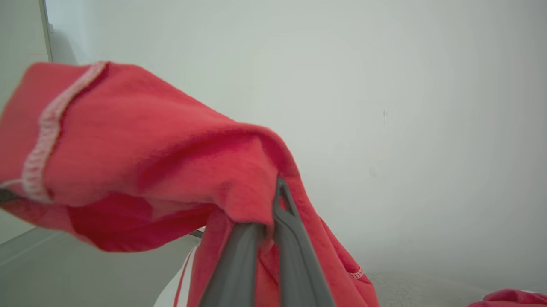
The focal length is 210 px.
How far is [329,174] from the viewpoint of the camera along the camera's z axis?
599 mm

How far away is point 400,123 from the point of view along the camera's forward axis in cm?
49.0

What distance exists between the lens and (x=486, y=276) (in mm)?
529

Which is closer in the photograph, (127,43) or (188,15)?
(188,15)

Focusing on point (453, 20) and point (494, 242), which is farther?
point (494, 242)

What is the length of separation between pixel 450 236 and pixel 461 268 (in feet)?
0.362

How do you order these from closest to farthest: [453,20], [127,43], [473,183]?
[453,20]
[473,183]
[127,43]

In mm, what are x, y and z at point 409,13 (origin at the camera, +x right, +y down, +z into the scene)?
(284, -327, 417)

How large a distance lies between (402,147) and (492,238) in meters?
0.327

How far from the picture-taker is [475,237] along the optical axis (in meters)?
0.509

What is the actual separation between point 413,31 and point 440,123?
0.208 m

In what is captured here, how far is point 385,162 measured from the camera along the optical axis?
1.746 feet

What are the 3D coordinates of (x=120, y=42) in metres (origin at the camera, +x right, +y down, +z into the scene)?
(-0.543, -0.457, 0.720)

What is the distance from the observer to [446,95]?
0.439 m

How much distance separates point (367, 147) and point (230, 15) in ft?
1.668

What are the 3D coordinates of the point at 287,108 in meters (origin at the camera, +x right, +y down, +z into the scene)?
(0.041, -0.172, 0.581)

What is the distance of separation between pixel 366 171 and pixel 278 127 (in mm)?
271

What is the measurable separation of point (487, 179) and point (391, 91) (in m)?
0.302

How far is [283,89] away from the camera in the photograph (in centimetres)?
56.8

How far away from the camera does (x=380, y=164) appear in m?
0.538

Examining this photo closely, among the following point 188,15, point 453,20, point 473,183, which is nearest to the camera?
point 453,20

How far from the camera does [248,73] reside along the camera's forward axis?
58.9 centimetres

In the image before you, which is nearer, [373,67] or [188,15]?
[373,67]
